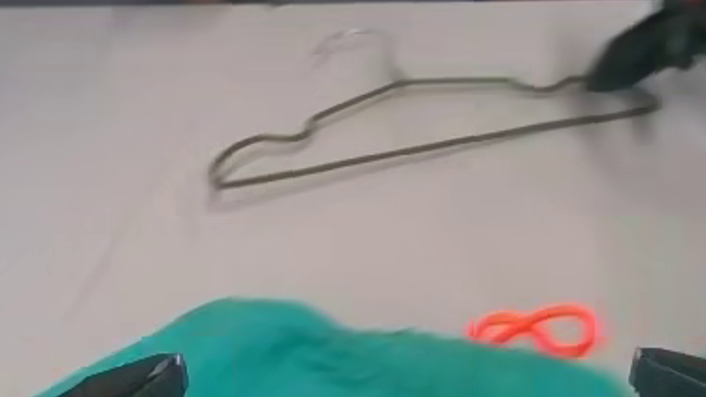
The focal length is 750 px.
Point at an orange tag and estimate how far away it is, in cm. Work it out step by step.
Location: (533, 324)
Edge pixels: (467, 330), (601, 330)
Apparent size = 601 - 467 = 134 px
Actual size ~ 6.0 cm
Distance from the camera = focal length * actual size / apparent size = 750 * 6.0 / 134 = 33.6 cm
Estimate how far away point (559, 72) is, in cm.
49.1
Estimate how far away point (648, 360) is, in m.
0.100
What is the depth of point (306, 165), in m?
0.436
